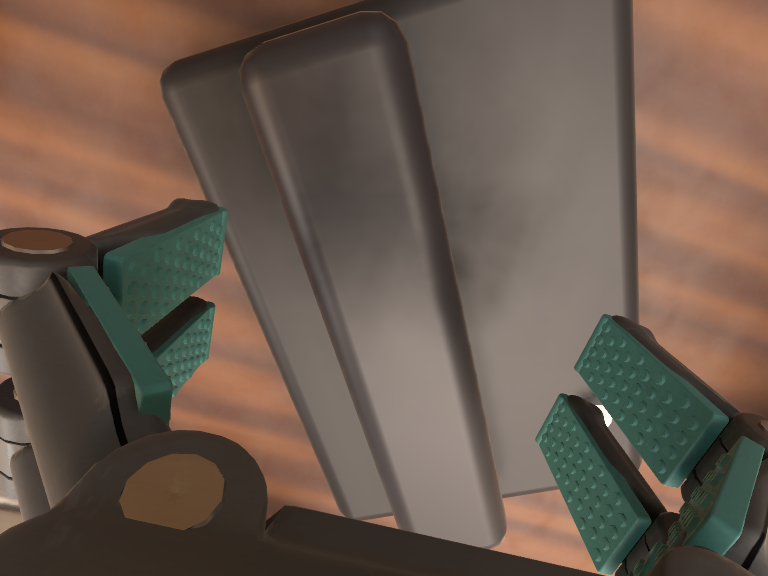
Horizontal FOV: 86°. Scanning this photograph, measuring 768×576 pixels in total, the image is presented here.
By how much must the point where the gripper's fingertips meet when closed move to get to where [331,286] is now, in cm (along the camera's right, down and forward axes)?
(-2.3, -1.5, 1.9)

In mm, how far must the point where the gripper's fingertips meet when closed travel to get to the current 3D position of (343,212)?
44

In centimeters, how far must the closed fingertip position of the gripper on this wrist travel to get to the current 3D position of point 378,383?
4.2

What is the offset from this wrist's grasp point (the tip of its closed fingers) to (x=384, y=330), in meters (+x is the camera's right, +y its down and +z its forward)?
(-0.004, 0.001, 0.025)

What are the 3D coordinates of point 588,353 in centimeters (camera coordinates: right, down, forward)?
(6.2, 2.0, 12.5)

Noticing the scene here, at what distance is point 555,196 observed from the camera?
166mm

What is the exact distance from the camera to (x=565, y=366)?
7.81 inches

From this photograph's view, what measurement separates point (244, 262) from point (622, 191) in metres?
0.161

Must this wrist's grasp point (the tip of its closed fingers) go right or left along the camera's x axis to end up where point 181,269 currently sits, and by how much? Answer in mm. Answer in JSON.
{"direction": "left", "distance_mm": 52}

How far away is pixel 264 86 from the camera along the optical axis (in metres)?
0.122

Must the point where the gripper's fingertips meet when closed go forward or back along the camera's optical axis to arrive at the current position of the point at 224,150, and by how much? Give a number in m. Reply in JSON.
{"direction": "forward", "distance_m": 0.034}

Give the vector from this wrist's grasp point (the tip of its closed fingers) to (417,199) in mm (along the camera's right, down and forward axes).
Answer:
(7, -44, 6)

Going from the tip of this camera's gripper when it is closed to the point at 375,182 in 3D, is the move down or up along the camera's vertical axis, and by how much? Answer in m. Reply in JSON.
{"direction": "up", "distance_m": 0.049}

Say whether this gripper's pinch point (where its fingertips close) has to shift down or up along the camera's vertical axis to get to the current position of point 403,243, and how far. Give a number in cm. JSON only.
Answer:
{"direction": "up", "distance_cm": 3.0}

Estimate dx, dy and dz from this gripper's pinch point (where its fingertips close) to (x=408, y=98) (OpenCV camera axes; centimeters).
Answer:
(0.3, -7.2, -0.3)

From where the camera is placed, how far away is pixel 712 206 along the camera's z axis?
0.211 metres

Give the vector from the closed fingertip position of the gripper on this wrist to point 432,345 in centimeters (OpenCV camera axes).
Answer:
(1.4, 0.7, 2.7)

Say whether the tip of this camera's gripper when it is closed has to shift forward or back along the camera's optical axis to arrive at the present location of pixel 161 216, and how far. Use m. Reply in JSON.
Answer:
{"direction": "back", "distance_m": 0.035}

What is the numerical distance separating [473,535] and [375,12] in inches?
8.56

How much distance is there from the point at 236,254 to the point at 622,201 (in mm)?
164
